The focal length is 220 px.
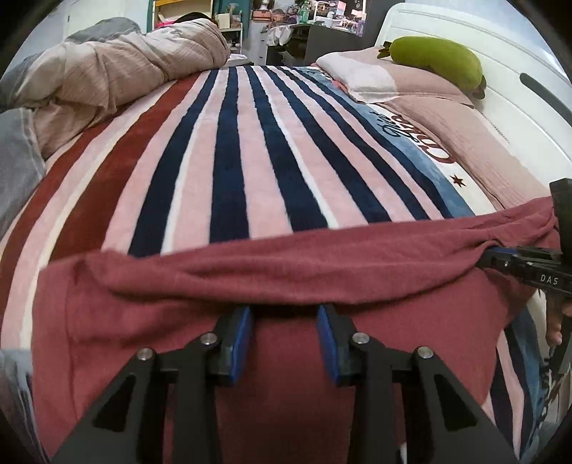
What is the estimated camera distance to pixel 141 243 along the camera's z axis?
153 mm

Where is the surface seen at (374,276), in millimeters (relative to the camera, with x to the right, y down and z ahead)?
(60, 24, 134)

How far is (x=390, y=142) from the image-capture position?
1.115 ft

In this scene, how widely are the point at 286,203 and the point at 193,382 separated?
0.554 feet

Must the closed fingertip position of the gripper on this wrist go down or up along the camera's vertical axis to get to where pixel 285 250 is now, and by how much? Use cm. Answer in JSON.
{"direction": "up", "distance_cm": 2.8}

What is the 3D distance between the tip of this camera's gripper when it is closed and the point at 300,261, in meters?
0.024

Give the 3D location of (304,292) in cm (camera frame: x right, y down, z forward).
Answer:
(1.2, 3.0, 12.5)

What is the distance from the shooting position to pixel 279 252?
0.485ft

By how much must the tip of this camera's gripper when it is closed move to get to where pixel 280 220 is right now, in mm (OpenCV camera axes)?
(-2, -52, 55)

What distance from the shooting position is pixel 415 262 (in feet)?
0.473

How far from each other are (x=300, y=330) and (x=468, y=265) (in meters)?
0.173

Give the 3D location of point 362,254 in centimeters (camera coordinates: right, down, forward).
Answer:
(5.7, 1.0, 15.2)

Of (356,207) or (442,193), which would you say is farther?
(442,193)

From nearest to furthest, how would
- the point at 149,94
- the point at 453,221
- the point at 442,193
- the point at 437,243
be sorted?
the point at 437,243 < the point at 453,221 < the point at 442,193 < the point at 149,94

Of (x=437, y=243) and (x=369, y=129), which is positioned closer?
(x=437, y=243)

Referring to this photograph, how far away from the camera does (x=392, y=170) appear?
269 millimetres

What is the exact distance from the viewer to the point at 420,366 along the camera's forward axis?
5.8cm

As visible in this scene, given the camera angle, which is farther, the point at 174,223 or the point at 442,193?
the point at 442,193

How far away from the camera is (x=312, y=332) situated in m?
0.118

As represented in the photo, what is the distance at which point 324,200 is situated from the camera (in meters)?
0.210

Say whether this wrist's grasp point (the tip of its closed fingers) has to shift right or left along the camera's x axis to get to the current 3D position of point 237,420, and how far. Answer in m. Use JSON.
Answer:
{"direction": "left", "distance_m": 0.024}

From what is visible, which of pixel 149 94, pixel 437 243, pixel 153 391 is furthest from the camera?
pixel 149 94

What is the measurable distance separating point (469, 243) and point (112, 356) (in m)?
0.319

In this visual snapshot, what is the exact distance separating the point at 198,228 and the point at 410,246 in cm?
17.6

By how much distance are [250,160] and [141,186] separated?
129 millimetres

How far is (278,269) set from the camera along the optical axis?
0.420 ft

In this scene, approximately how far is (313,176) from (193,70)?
0.730 m
